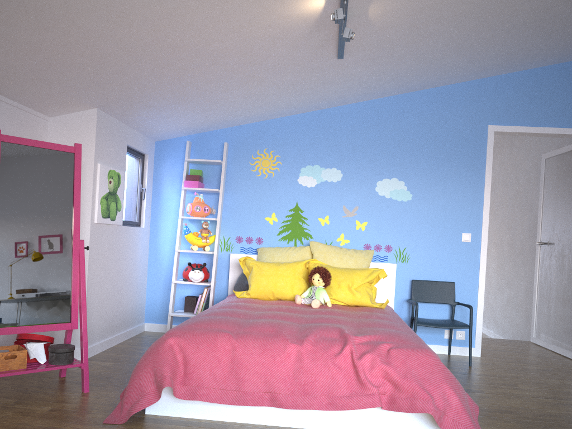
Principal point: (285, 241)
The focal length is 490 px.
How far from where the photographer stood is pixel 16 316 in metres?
2.78

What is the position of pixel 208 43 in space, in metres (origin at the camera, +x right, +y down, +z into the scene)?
(-0.45, -1.14, 2.86)

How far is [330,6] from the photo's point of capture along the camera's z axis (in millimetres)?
2670

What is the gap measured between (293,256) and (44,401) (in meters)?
2.29

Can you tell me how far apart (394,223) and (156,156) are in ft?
7.81

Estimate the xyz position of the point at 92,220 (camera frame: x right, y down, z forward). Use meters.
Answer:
(-1.42, -0.16, 3.63)

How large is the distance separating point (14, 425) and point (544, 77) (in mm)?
4853

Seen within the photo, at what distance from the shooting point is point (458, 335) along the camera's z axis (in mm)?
4563

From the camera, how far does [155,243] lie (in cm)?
481

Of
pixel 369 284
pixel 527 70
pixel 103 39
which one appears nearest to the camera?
pixel 103 39

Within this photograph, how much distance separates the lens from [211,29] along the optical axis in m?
2.69

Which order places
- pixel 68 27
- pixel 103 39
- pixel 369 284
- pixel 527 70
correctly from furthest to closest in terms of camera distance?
pixel 527 70 > pixel 369 284 > pixel 103 39 > pixel 68 27

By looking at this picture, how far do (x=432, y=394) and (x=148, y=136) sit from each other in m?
3.41

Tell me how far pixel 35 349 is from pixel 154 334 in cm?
184

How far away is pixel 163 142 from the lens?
4805mm

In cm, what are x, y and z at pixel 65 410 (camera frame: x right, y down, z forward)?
(-116, 89, 260)

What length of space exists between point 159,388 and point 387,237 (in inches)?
110

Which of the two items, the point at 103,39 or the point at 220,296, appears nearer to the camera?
the point at 103,39

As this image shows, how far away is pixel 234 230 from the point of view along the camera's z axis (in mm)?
4744

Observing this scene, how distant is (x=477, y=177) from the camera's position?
4.55 meters

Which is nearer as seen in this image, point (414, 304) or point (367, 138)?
point (414, 304)

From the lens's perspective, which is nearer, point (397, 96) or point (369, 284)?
point (369, 284)

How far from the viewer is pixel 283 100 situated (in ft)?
13.7
